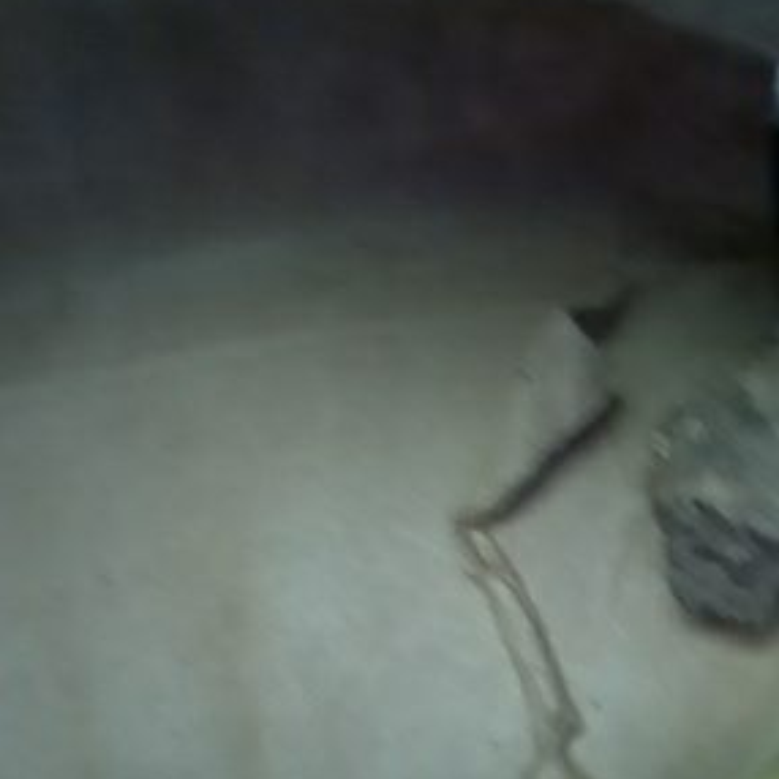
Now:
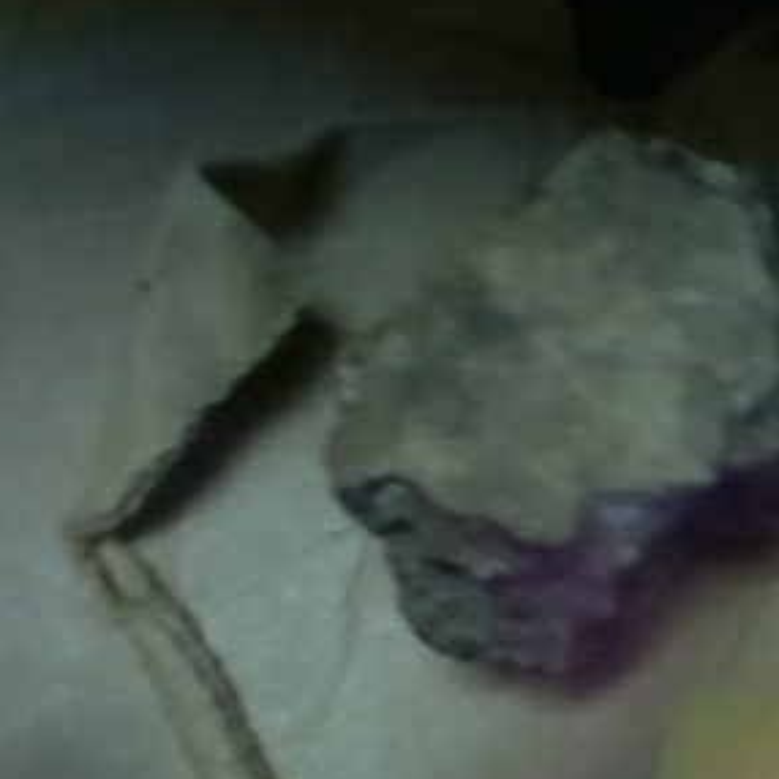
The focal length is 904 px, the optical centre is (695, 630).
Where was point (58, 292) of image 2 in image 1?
[439, 367]
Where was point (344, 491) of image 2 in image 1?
[658, 507]
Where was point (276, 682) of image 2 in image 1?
[570, 624]
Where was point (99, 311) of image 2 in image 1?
[466, 382]
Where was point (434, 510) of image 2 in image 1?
[716, 521]
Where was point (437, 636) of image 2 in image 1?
[688, 597]
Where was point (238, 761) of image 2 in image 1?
[548, 670]
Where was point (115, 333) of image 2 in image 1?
[476, 397]
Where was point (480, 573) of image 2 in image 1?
[734, 559]
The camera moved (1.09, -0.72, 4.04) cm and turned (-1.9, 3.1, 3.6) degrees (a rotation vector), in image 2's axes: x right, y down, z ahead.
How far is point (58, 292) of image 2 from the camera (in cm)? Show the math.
Match in image 1: (439, 367)
Lens distortion: too large to triangulate
Estimated depth: about 6.8 cm
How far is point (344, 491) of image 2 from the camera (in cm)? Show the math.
Match in image 1: (658, 507)
Lens distortion: small
Without the rotation = (658, 507) rotated by (1.9, -3.1, -3.6) degrees = (600, 480)
Parallax in x = 600 - 344 = 256 px
Pixels from centre = 600 - 695 = -95 px
Depth = (focal length * move right - pixels from centre * move ahead) / parallax = (904 * 1.09 - (-95) * 4.04) / 256 = (985.36 - (-383.8)) / 256 = 1369.16 / 256 = 5.3 cm
